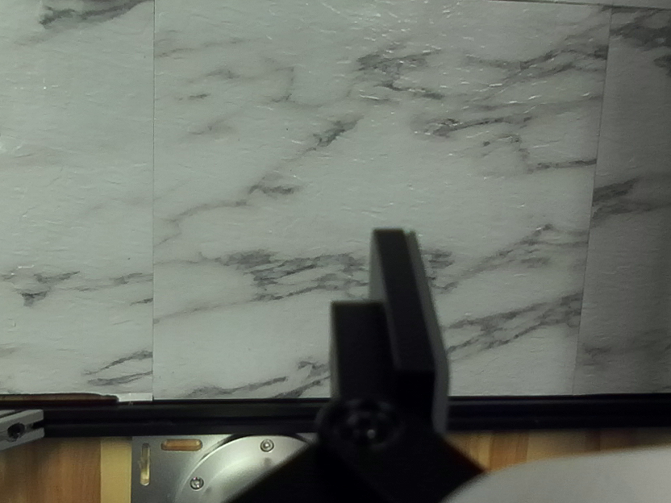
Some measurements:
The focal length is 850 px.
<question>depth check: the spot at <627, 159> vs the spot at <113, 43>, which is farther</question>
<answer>The spot at <627, 159>, by depth.</answer>
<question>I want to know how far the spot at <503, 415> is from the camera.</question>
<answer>0.635 meters.</answer>
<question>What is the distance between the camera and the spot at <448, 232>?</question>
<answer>0.609 meters, roughly.</answer>
